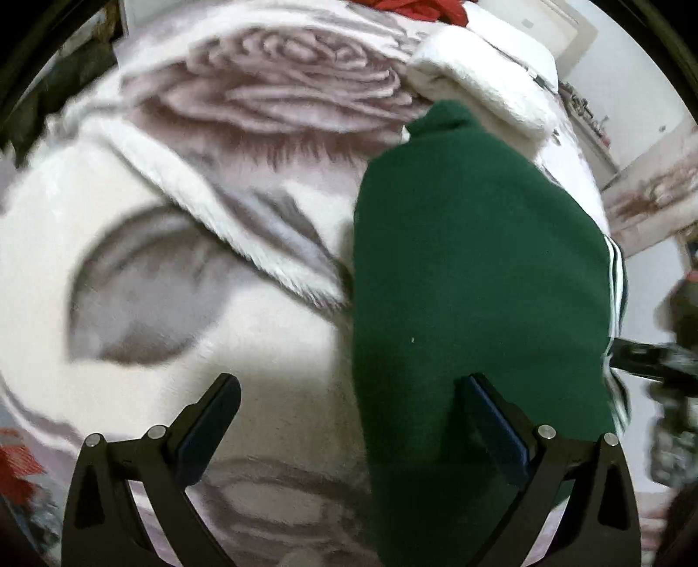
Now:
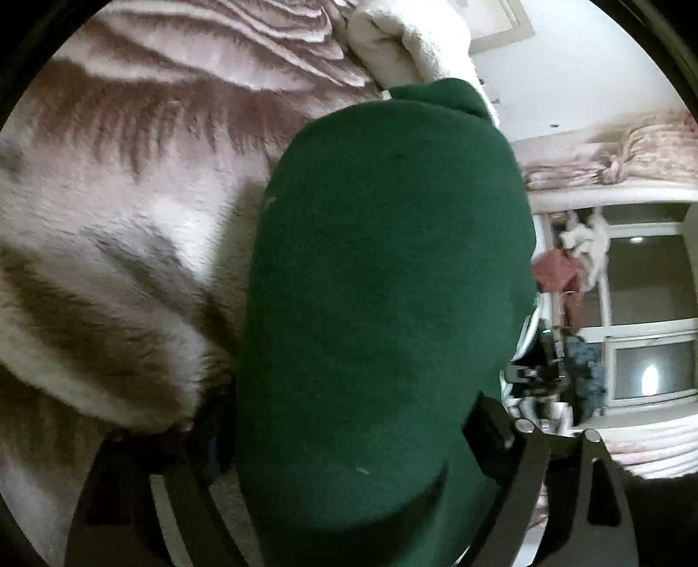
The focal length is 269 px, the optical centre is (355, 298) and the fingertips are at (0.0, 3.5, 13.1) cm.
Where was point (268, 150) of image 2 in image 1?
[353, 160]
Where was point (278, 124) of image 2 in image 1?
[360, 149]
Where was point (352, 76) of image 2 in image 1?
[420, 112]
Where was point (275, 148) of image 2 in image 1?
[358, 160]
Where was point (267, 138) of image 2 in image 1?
[352, 155]
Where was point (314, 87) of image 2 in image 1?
[387, 124]
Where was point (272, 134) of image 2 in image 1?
[355, 153]
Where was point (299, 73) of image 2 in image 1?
[374, 118]
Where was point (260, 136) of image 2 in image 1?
[347, 154]
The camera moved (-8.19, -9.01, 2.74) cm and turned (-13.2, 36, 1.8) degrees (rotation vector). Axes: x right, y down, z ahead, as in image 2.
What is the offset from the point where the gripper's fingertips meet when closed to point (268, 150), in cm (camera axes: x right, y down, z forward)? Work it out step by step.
Same point in image 1: (353, 160)
Lens distortion: large, but it has little effect on this depth
Without the rotation = (353, 160) rotated by (13.2, -36, -1.8) degrees = (124, 14)
Disparity in x = 124 - 268 = -144 px
Pixels from centre = 124 - 355 = -231 px
Depth = (focal length · move right - pixels from centre · move ahead) / disparity = (269 · (-8.19) - (-231) · 2.74) / (-144) = (-2203.11 - (-632.94)) / (-144) = -1570.17 / (-144) = 10.9 cm
Right of the camera ≈ -4.1 cm
Down from the camera ≈ -7.0 cm
From the fingertips = (right, down, depth) - fingertips = (-4.1, -7.0, 10.9) - (0.0, 3.5, 13.1) = (-4.1, -10.5, -2.2) cm
Is that point where the fingertips would close? no
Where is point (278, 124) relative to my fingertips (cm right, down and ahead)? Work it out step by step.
Same point in image 1: (360, 149)
Lens distortion: too large to triangulate
Estimated depth ≈ 12.3 cm
Right of the camera ≈ -4.3 cm
Down from the camera ≈ -9.7 cm
From the fingertips = (right, down, depth) - fingertips = (-4.3, -9.7, 12.3) - (0.0, 3.5, 13.1) = (-4.3, -13.2, -0.8) cm
Is that point where the fingertips would close? no
